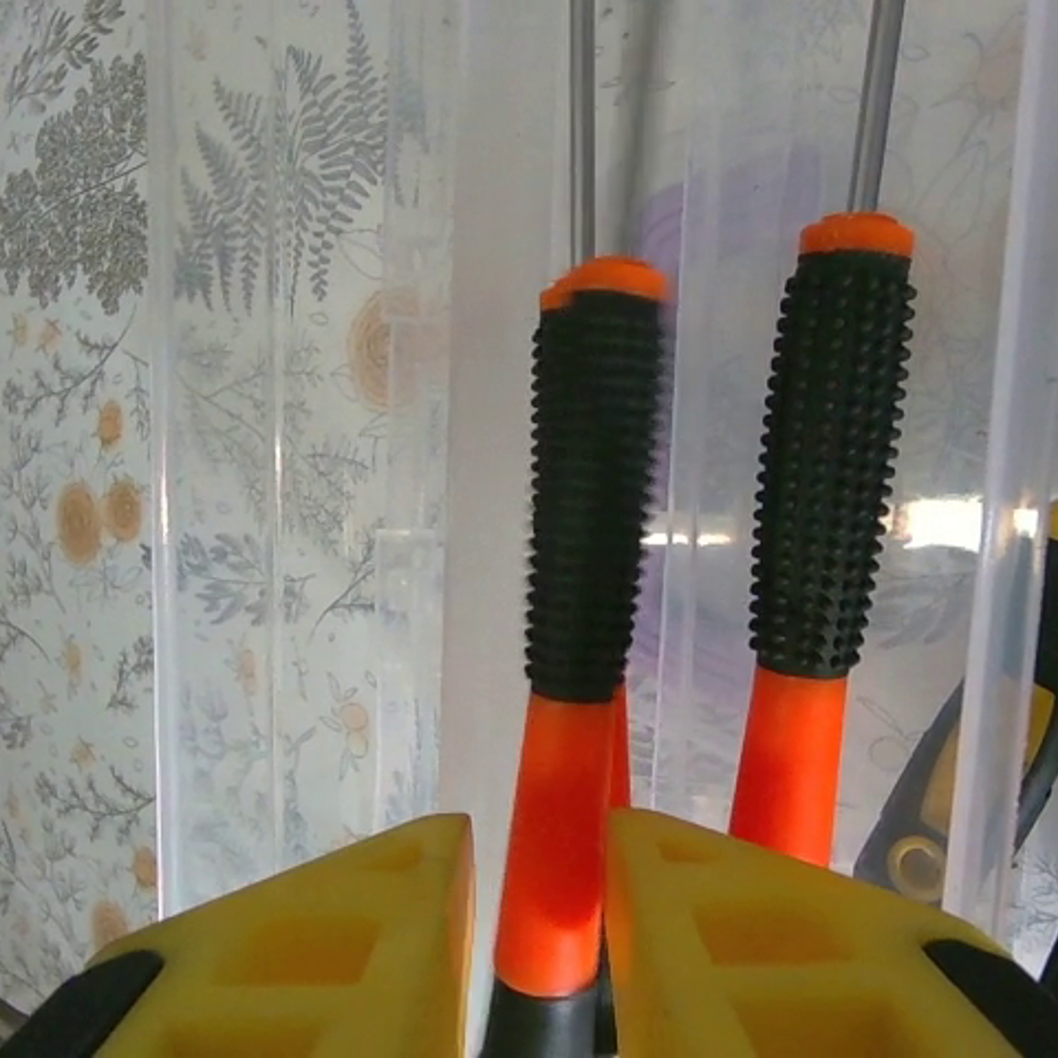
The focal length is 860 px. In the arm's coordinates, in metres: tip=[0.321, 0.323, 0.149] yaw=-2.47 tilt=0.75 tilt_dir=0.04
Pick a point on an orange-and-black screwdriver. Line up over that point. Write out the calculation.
Orange-and-black screwdriver: pixel (591, 486)
Where the gripper would land: (542, 856)
Error right in the picture ≈ 0.005 m
Error up in the picture ≈ 0.040 m
Picture right, in the arm's axes = (cos(yaw), sin(yaw)) = (cos(-2.47), sin(-2.47)) = (-0.783, -0.622)
Picture up, in the arm's axes = (-sin(yaw), cos(yaw)) = (0.622, -0.783)
Move = error right × picture right + error up × picture up = 0.005 × (-0.783, -0.622) + 0.040 × (0.622, -0.783) = (0.021, -0.034) m
Target = tip + move = (0.321, 0.323) + (0.021, -0.034) = (0.342, 0.289) m
Distance to move = √(0.021² + (-0.034)²) = 0.040 m
Already lined up (within 0.02 m)? 0.040 ≥ 0.02, so no
